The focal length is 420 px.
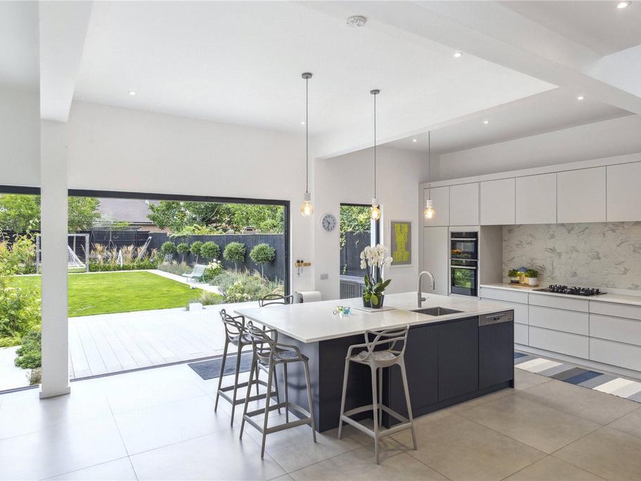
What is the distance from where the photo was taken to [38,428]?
3.43 metres

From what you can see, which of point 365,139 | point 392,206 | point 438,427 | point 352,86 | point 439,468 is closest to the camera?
point 439,468

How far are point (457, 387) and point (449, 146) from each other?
4036mm

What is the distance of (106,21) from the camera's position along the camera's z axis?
2.87m

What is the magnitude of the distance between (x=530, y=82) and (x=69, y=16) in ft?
10.6

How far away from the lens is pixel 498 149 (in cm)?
630

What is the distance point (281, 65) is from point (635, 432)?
411 centimetres

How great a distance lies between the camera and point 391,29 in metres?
2.73

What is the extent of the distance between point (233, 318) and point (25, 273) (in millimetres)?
2455

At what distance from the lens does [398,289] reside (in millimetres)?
6893

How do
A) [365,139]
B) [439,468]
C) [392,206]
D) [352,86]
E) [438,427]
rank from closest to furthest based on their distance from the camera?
[439,468], [438,427], [352,86], [365,139], [392,206]

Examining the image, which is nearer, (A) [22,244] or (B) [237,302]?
(A) [22,244]

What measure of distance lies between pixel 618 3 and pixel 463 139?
3.79 metres

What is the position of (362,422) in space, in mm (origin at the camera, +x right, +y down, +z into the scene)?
(349, 1490, 3478)

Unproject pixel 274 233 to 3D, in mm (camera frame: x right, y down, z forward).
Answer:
(-638, -93, 5969)

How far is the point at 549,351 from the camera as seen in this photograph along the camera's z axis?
5.16m

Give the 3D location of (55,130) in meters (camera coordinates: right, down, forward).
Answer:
(-2.53, -1.05, 4.14)

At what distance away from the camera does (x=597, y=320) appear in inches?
184

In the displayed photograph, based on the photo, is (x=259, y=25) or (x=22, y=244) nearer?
(x=259, y=25)

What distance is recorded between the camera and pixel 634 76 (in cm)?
315

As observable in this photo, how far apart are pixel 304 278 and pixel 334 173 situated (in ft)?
5.25

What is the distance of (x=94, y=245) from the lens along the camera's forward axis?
190 inches

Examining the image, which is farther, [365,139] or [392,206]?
[392,206]
